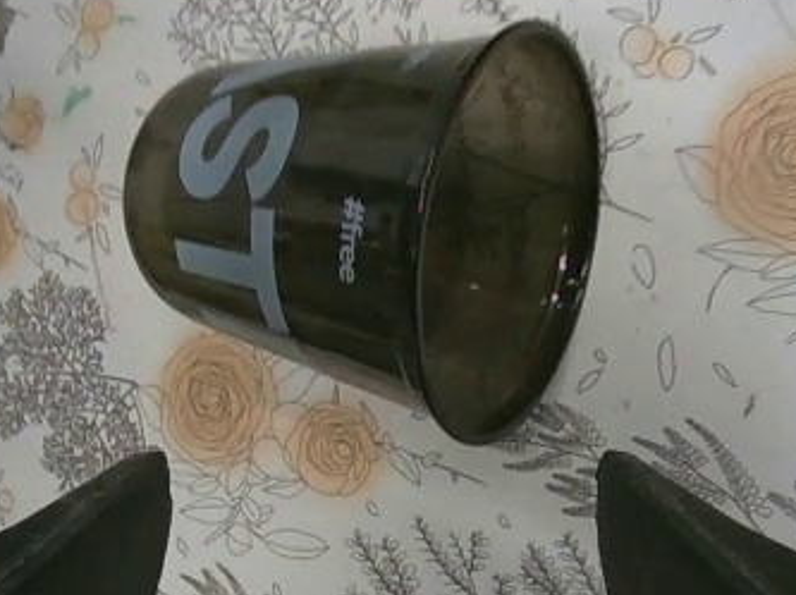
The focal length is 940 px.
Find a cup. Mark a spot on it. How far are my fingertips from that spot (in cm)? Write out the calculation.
Where the fingertips would meet: at (379, 478), depth ≈ 14.9 cm
Cup: at (378, 216), depth ≈ 16.7 cm
Forward = object depth - fingertip depth = 16.7 - 14.9 = 1.8 cm
Right of the fingertips ≈ 0.0 cm
Down from the fingertips ≈ -4.4 cm
Distance = √(forward² + right² + down²) = √(1.8² + 0.0² + (-4.4)²) = 4.8 cm
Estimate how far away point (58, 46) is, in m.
0.30
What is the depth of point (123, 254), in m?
0.29
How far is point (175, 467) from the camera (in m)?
0.29
